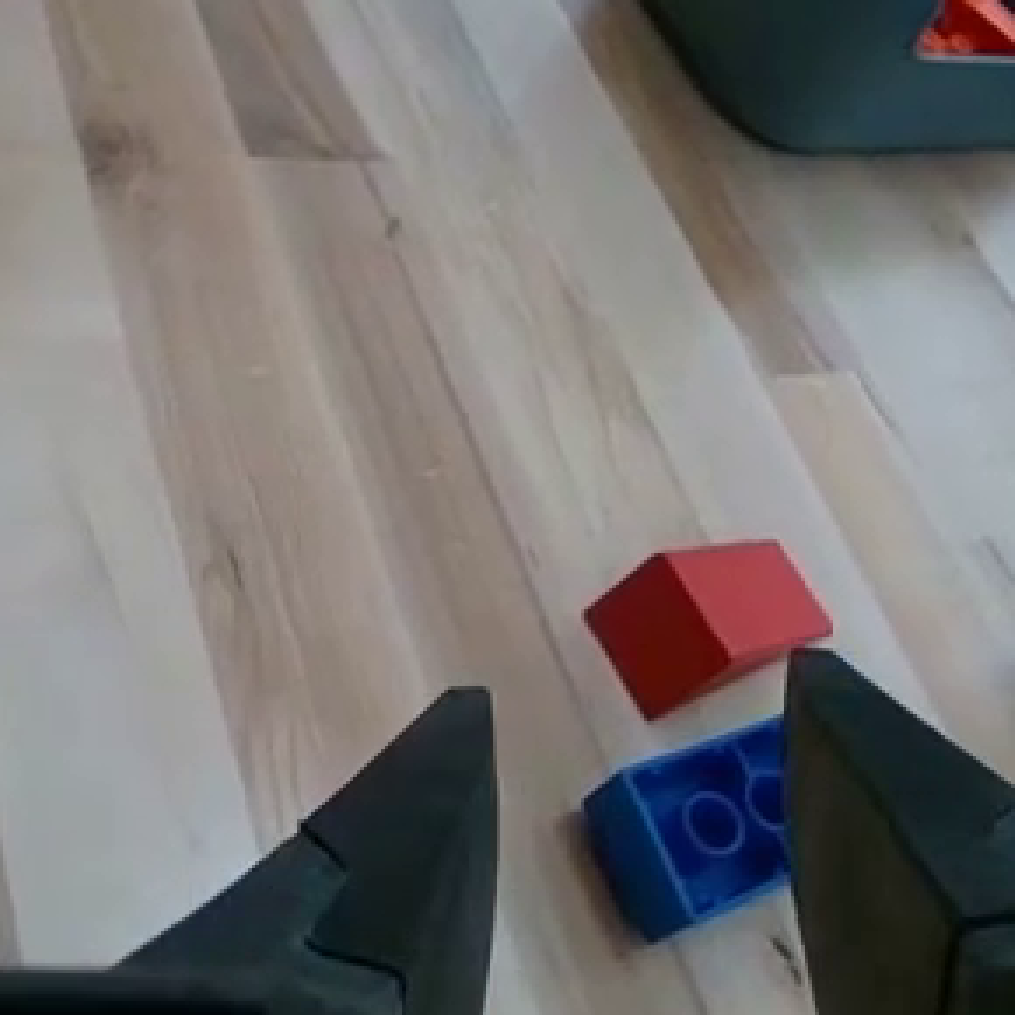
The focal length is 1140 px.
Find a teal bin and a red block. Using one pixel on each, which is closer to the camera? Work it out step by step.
Teal bin: pixel (792, 12), depth ≈ 35.4 cm
Red block: pixel (705, 614), depth ≈ 24.6 cm
Compare the depths: 24.6 < 35.4
Closer: red block
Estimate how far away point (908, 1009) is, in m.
0.070
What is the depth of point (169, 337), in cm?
26.5
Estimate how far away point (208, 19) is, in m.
0.329
